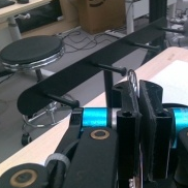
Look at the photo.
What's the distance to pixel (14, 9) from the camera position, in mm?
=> about 1331 mm
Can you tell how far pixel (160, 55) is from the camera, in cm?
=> about 67.0 cm
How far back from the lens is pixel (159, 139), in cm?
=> about 7.8 cm
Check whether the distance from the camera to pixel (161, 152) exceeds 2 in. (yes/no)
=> yes
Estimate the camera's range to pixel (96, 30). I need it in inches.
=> about 102.8 in
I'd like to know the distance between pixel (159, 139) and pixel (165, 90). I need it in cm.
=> about 43.5 cm
